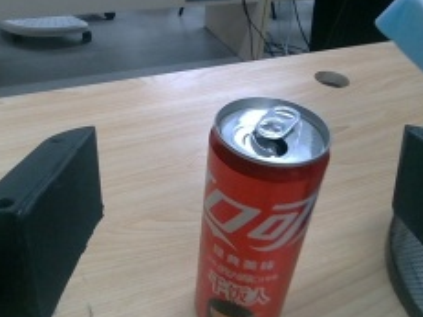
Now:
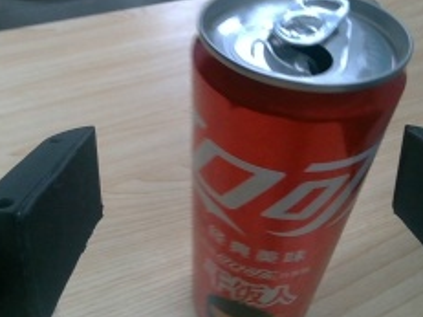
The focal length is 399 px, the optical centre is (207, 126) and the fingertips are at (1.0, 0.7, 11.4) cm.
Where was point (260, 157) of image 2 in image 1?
[247, 200]
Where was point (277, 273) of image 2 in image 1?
[256, 278]
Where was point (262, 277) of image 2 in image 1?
[247, 281]
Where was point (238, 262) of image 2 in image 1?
[232, 270]
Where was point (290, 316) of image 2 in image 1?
[266, 315]
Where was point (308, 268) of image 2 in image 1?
[276, 276]
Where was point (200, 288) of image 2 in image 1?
[202, 297]
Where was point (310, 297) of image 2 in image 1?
[280, 303]
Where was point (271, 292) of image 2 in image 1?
[253, 293]
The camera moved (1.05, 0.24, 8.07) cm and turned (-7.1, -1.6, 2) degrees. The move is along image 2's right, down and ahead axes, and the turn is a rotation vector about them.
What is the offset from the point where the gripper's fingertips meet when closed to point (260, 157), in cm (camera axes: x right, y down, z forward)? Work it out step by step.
Match in image 1: (247, 200)
Lens distortion: small
With the camera's turn undone = (247, 200) rotated by (7.1, 1.6, -2) degrees = (259, 148)
Shift in y = 148 - 157 = -9 px, too small to triangulate
Estimated depth: about 10.2 cm
Right of the camera = (x - centre x) * depth / focal length = (260 - 207) * 10.2 / 399 = 1.4 cm
Down from the camera = (y - centre y) * depth / focal length = (157 - 126) * 10.2 / 399 = 0.8 cm
Offset = (right, down, depth) - fingertips = (1.4, 0.8, 10.2) - (1.0, 0.7, 11.4) = (0.4, 0.1, -1.2) cm
If I closed now, would that point be between the fingertips? yes
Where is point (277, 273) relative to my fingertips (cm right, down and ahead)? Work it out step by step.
Match in image 1: (256, 278)
Lens distortion: small
With the camera's turn undone = (256, 278) rotated by (7.1, 1.6, -2) degrees = (270, 222)
Shift in y = 222 - 273 = -51 px
Pixels from centre = 222 - 126 = 96 px
Depth = (focal length * move down - pixels from centre * move ahead) / shift = (399 * 0.24 - 96 * 8.07) / (-51) = (95.76 - 774.72) / (-51) = -678.96 / (-51) = 13.3 cm
Right of the camera = (x - centre x) * depth / focal length = (277 - 207) * 13.3 / 399 = 2.3 cm
Down from the camera = (y - centre y) * depth / focal length = (273 - 126) * 13.3 / 399 = 4.9 cm
Offset = (right, down, depth) - fingertips = (2.3, 4.9, 13.3) - (1.0, 0.7, 11.4) = (1.3, 4.2, 1.9) cm
If I closed now, would that point be between the fingertips? no
